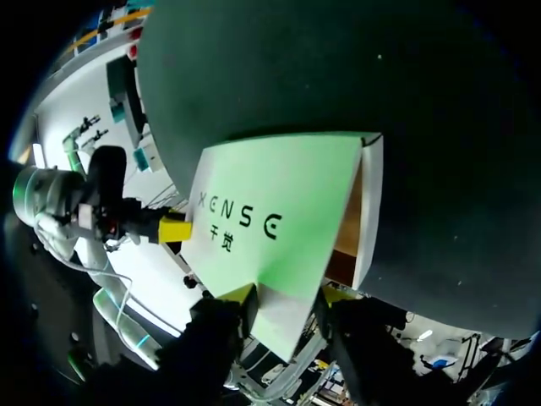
Which is further off, point (269, 229) or point (213, 112)?
Point (213, 112)
Checking: how far is point (326, 239) from my camera right now? Round it.
9cm
Is the distance from the camera to point (167, 331) greater than the distance to point (364, 280)?
Yep
How far does point (308, 149) lie from the point of view of this shot? Round it.
10cm
Along the viewing direction, how far away is point (303, 267)? Round it.
9cm
What's the spatial distance between point (326, 239) and point (167, 331)? Round it.
402cm
